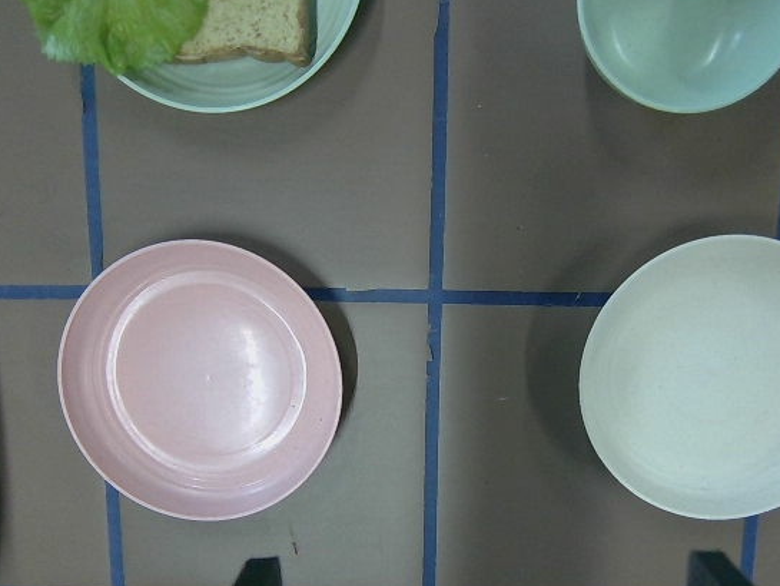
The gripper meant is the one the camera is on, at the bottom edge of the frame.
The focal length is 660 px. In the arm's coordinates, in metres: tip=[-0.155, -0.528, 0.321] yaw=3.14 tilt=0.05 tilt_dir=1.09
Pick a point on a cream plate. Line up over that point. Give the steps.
Cream plate: pixel (726, 376)
Spot straight below the gripper: (456, 343)
Error right in the image ≈ 0.194 m
Error up in the image ≈ -0.025 m
Image right, in the arm's axes = (cos(yaw), sin(yaw)) = (cos(3.14), sin(3.14)) = (-1.000, 0.002)
Image up, in the arm's axes = (-sin(yaw), cos(yaw)) = (-0.002, -1.000)
Move = error right * image right + error up * image up = 0.194 * (-1.000, 0.002) + (-0.025) * (-0.002, -1.000) = (-0.194, 0.025) m
Target = tip + move = (-0.155, -0.528) + (-0.194, 0.025) = (-0.349, -0.503) m
Length of the move = sqrt((-0.194)^2 + 0.025^2) = 0.196 m
Lined up before the move (within 0.02 m)? 0.196 >= 0.02, so no
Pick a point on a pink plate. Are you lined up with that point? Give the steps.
Pink plate: pixel (199, 378)
Spot straight below the gripper: (456, 343)
Error right in the image ≈ -0.190 m
Error up in the image ≈ -0.025 m
Image right, in the arm's axes = (cos(yaw), sin(yaw)) = (cos(3.14), sin(3.14)) = (-1.000, 0.002)
Image up, in the arm's axes = (-sin(yaw), cos(yaw)) = (-0.002, -1.000)
Move = error right * image right + error up * image up = -0.190 * (-1.000, 0.002) + (-0.025) * (-0.002, -1.000) = (0.190, 0.025) m
Target = tip + move = (-0.155, -0.528) + (0.190, 0.025) = (0.035, -0.503) m
Length of the move = sqrt(0.190^2 + 0.025^2) = 0.192 m
Lined up (within 0.02 m)? 0.192 >= 0.02, so no
